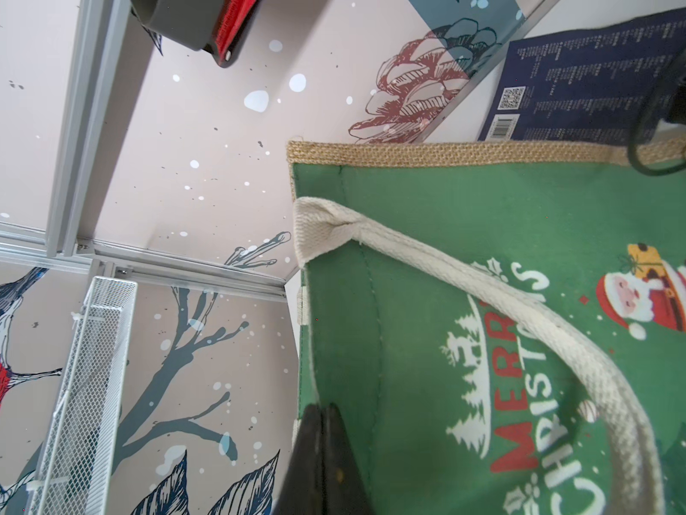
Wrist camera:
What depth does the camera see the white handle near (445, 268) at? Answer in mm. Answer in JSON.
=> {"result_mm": 147}
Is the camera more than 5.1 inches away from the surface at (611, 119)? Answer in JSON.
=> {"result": true}
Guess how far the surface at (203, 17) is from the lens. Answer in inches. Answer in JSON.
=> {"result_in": 7.1}
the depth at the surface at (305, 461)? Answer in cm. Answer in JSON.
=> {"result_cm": 7.0}
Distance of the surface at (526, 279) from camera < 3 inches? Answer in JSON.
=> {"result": false}
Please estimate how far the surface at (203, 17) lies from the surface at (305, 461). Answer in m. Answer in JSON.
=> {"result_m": 0.237}
